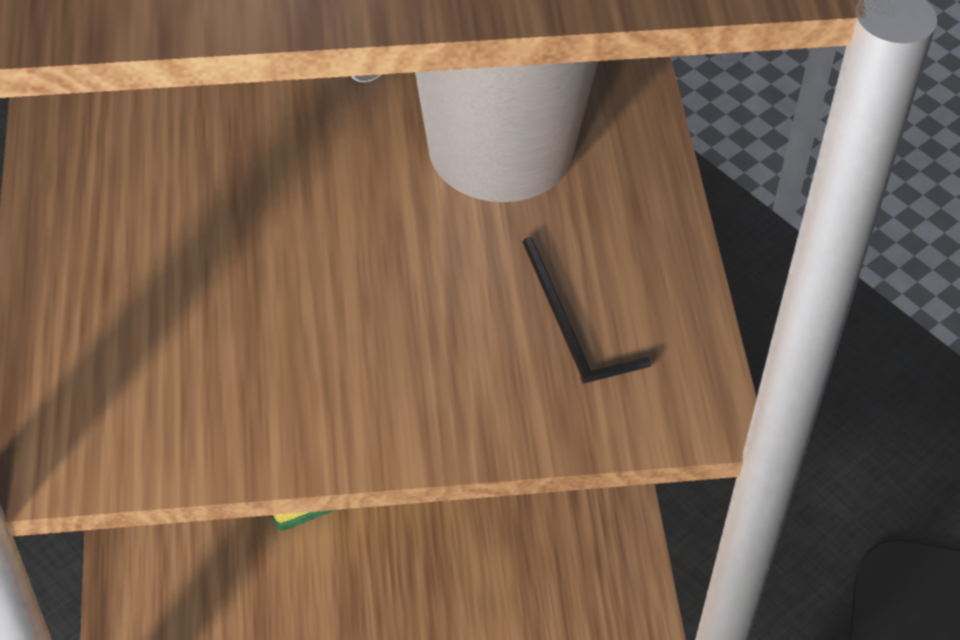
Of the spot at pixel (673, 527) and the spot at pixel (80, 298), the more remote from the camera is the spot at pixel (673, 527).
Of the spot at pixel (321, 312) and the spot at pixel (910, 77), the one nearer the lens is the spot at pixel (910, 77).
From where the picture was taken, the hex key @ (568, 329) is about 0.561 metres away.
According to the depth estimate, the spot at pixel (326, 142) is 0.615 metres from the camera.
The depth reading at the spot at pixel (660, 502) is 0.965 metres.
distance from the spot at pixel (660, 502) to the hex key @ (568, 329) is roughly 0.422 metres
